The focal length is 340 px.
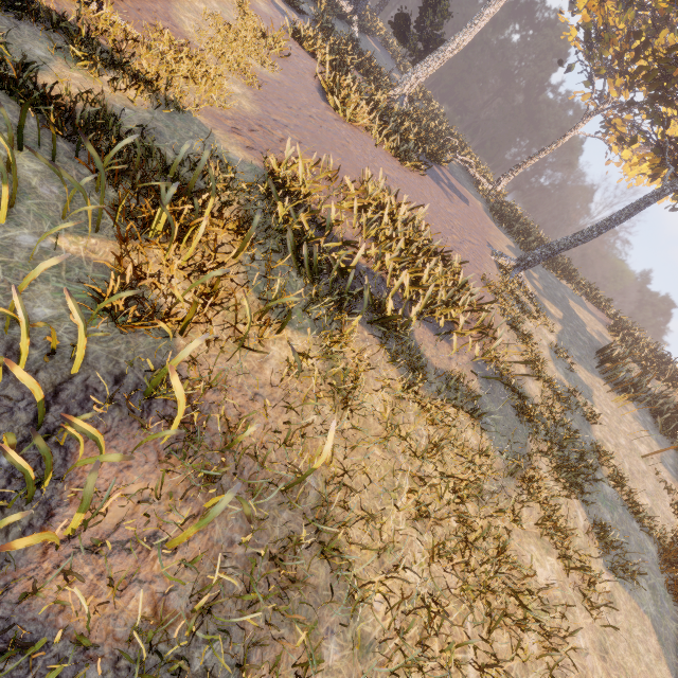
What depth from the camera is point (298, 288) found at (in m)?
5.93

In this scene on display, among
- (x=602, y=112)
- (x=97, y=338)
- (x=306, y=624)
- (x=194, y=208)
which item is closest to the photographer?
(x=306, y=624)

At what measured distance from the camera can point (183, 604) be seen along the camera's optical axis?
2676 mm

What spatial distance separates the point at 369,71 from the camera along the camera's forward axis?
2458 centimetres

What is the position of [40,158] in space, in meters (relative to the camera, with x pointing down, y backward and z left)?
(-1.62, -3.04, 2.67)

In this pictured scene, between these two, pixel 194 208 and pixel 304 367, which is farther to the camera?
pixel 194 208

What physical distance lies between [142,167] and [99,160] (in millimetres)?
1487

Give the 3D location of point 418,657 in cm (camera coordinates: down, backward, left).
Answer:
(313, -334, -79)

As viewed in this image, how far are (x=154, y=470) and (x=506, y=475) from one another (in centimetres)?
617

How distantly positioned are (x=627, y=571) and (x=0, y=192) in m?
11.8

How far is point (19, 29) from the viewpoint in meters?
5.28

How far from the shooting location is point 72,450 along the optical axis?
109 inches

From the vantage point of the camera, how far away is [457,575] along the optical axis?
165 inches

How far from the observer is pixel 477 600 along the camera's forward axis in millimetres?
4484

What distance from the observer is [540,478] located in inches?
273

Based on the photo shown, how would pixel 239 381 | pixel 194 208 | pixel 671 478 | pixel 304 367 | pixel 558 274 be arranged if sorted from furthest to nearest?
pixel 558 274, pixel 671 478, pixel 194 208, pixel 304 367, pixel 239 381

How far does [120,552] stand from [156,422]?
1085 millimetres

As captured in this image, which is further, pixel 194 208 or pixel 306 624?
pixel 194 208

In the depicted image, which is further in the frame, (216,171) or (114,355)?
(216,171)

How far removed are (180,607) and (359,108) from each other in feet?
54.9

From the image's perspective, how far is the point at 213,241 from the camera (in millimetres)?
4961

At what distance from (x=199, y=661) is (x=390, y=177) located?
14.6 metres

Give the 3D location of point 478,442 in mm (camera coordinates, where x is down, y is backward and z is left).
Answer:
(2047, -6719, -2761)
